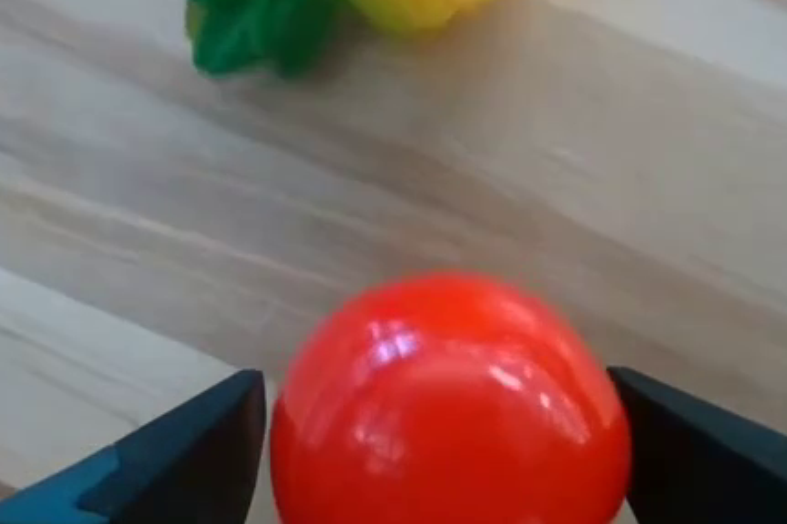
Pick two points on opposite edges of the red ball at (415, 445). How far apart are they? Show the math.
Real size ≈ 5.1 cm
Endpoints: (272, 445), (629, 445)
Apparent size = 629 − 272 = 357 px
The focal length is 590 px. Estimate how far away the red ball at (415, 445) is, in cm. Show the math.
Distance = focal length × real size ÷ apparent size = 590 × 5.1 ÷ 357 = 8.4 cm
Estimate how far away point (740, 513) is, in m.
0.070
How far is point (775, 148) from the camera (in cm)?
11.3
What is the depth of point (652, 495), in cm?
8.8
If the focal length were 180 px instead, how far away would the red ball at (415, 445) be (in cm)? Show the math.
Distance = focal length × real size ÷ apparent size = 180 × 5.1 ÷ 357 = 2.6 cm
